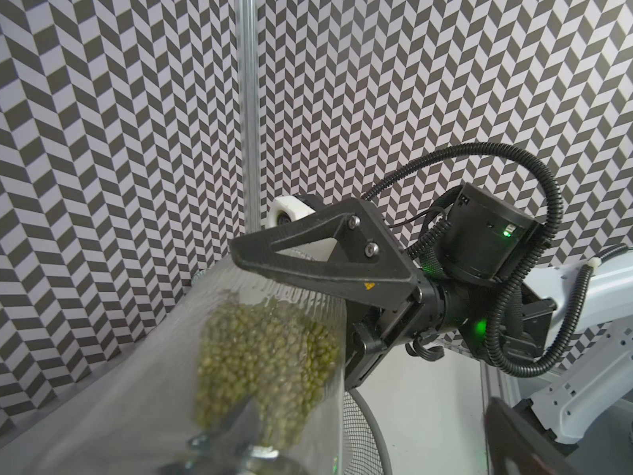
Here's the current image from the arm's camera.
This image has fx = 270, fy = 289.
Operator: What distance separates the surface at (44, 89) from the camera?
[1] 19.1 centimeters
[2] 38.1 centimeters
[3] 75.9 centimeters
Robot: 2
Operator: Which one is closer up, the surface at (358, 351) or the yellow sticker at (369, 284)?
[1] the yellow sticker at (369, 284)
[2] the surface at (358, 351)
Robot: 1
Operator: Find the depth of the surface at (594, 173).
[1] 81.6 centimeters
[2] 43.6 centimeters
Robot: 2
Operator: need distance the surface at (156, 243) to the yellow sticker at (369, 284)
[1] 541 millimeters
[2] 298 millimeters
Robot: 1
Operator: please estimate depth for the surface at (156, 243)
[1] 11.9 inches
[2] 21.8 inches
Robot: 2
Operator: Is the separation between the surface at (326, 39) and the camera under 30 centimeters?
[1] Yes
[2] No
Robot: 2
